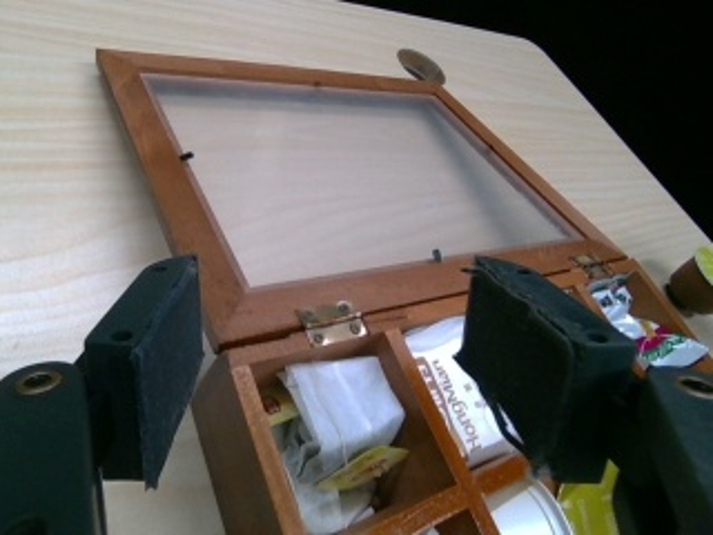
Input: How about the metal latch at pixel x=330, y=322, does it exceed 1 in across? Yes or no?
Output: no
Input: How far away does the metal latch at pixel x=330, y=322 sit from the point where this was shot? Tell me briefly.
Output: The metal latch at pixel x=330, y=322 sits about 6.8 in away.
